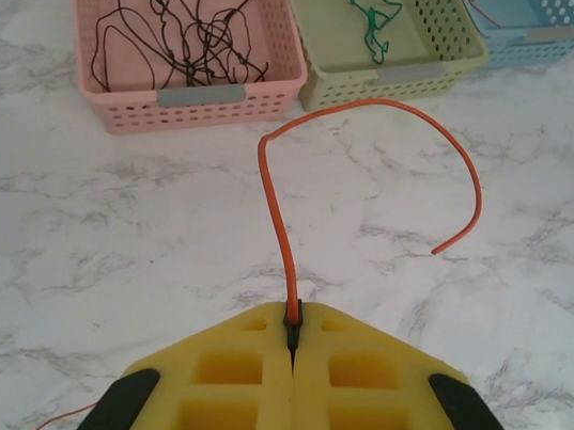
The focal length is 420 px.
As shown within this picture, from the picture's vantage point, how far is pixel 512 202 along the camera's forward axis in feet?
1.62

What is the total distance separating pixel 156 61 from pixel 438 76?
316 millimetres

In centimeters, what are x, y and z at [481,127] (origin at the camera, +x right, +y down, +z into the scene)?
(24.8, -11.2, 52.3)

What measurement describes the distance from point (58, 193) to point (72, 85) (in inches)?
4.98

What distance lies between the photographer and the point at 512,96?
1.803ft

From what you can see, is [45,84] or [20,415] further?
[45,84]

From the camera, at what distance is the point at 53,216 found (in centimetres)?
40.1

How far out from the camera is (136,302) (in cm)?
38.9

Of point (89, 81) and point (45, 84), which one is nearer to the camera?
point (89, 81)

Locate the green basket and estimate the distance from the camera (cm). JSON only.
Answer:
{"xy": [463, 56], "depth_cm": 48.1}

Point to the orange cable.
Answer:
(377, 104)

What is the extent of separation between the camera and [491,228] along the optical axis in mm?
478

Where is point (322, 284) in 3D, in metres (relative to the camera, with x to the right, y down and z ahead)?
(0.036, 0.070, 0.424)

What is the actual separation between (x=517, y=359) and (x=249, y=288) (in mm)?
287

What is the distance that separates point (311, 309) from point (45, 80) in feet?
1.56

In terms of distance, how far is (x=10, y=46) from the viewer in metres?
0.45

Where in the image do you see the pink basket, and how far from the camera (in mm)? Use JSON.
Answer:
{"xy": [142, 112], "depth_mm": 399}

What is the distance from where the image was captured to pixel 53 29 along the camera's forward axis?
46.6cm

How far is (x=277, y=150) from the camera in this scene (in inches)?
18.26

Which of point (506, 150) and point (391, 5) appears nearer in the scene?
point (506, 150)
